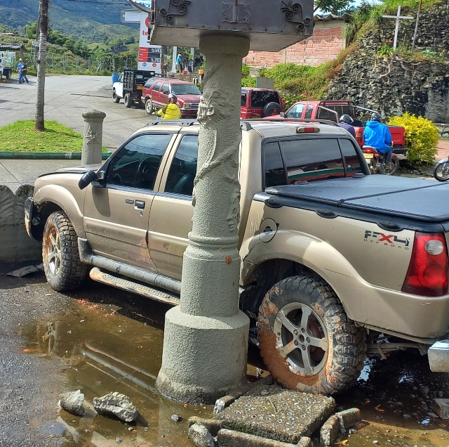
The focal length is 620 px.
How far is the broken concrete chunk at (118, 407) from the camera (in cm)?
426.2
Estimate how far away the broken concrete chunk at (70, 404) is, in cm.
432.4
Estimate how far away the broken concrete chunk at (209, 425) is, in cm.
405.5
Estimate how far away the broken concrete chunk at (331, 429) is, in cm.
398.2
